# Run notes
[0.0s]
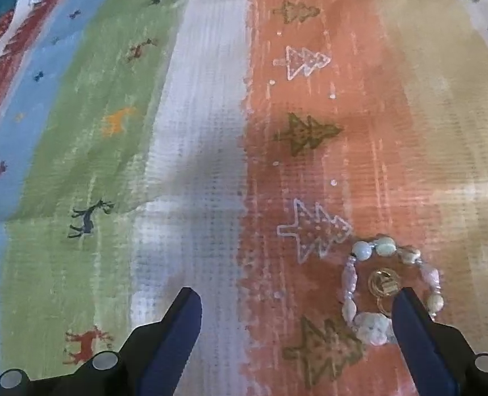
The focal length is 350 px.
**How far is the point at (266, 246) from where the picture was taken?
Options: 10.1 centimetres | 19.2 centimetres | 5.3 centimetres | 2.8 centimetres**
19.2 centimetres

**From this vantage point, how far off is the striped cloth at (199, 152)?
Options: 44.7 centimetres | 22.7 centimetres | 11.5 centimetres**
22.7 centimetres

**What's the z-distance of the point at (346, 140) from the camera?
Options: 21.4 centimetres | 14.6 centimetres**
21.4 centimetres

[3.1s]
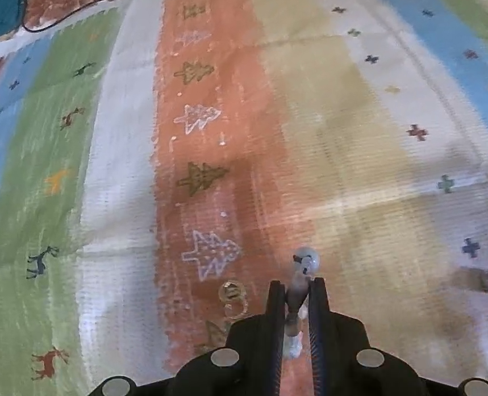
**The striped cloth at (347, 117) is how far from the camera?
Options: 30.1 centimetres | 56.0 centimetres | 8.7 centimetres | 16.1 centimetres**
30.1 centimetres

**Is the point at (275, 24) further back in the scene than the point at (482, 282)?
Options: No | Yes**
Yes

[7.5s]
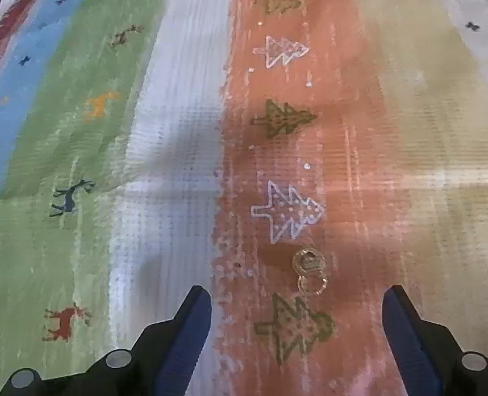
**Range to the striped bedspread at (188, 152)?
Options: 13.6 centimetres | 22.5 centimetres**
22.5 centimetres

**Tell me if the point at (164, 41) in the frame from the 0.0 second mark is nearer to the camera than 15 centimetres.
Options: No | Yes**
No

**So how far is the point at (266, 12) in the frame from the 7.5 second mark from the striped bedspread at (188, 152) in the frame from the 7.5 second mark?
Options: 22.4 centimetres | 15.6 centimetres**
15.6 centimetres

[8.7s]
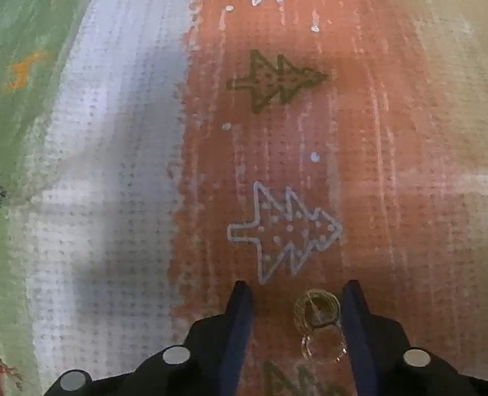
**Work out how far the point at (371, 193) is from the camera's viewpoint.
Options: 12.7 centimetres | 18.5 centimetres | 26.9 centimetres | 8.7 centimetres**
12.7 centimetres

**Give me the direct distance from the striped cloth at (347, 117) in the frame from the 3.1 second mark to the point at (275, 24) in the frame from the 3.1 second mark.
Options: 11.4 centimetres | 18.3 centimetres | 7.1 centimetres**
18.3 centimetres

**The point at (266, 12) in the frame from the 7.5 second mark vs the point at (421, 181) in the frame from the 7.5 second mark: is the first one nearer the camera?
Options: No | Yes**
No

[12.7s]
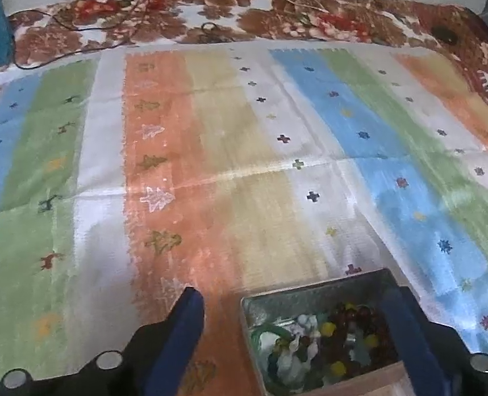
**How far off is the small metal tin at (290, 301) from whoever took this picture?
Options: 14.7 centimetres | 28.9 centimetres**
28.9 centimetres

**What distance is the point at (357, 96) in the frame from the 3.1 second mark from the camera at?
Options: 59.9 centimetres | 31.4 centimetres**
31.4 centimetres

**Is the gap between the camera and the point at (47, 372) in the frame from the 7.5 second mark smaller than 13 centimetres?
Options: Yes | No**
No

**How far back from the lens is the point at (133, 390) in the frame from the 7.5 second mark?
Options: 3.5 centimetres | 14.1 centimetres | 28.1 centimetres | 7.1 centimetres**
7.1 centimetres

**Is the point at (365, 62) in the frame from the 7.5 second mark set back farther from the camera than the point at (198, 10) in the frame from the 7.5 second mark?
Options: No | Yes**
No

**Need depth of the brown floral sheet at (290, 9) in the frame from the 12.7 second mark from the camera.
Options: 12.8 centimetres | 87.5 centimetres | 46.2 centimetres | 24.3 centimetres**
87.5 centimetres

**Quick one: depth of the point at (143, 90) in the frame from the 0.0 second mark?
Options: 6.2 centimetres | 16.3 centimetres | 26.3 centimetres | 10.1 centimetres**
26.3 centimetres

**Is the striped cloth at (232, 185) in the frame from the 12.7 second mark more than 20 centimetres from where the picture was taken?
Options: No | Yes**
Yes

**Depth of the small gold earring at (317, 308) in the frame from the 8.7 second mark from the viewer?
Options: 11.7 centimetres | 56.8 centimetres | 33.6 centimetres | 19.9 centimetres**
11.7 centimetres

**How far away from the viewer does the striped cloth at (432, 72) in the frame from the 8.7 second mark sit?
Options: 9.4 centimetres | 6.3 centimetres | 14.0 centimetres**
14.0 centimetres

